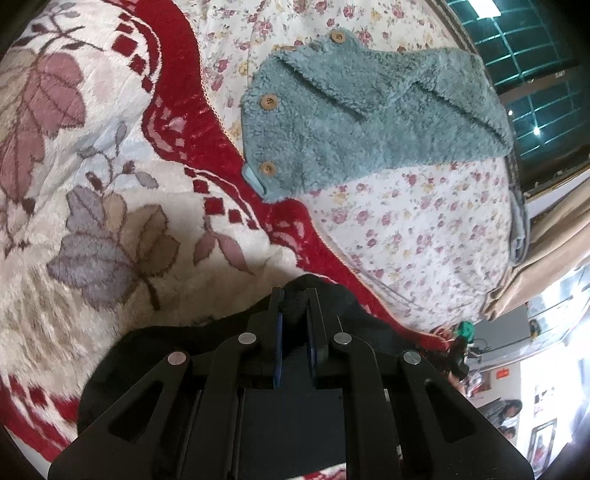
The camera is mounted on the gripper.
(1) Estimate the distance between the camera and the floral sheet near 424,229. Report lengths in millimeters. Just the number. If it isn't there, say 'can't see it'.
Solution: 492
